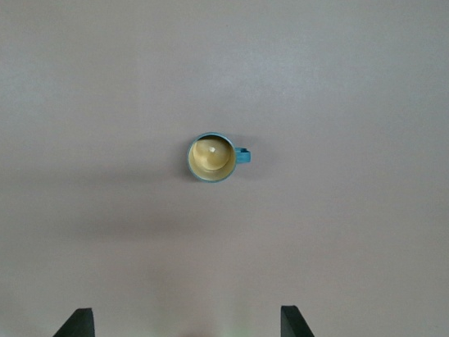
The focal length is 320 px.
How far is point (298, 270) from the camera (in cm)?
67.0
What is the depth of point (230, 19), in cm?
55.1
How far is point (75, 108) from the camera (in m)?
0.595
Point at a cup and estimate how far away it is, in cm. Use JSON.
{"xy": [212, 157], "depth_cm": 60.7}
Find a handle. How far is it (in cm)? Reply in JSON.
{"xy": [242, 152], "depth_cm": 57.7}
